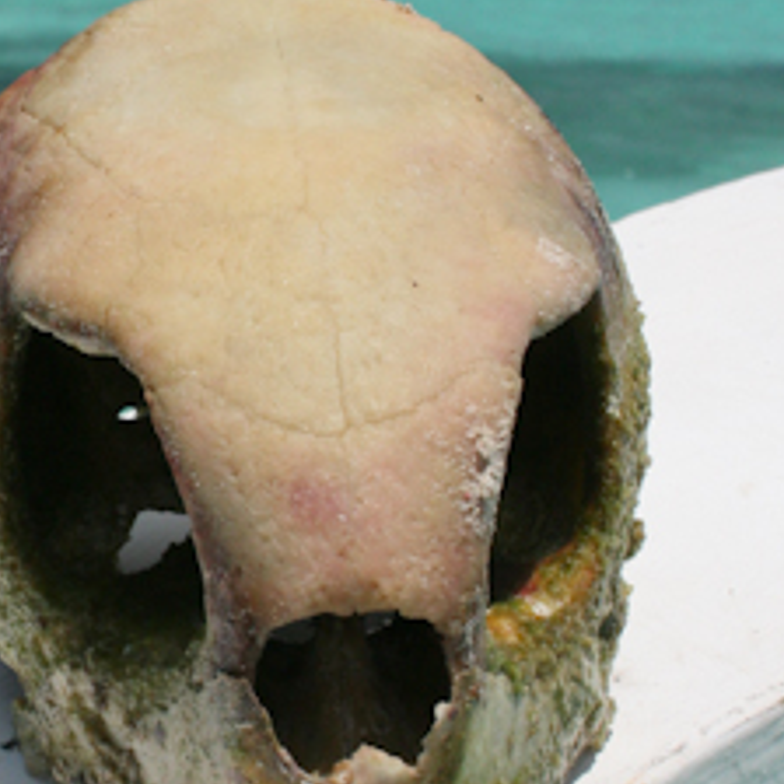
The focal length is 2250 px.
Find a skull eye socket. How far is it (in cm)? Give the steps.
Location: (99, 498)
Edges: (33, 330), (145, 631)
Size in pixels = √((145 − 33)² + (631 − 330)²) = 321 px
Real size ≈ 6.0 cm
Depth = focal length × real size ÷ size in pixels = 2250 × 6.0 ÷ 321 = 42.1 cm
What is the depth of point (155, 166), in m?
0.366
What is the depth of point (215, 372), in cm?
33.6
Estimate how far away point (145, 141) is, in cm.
37.3
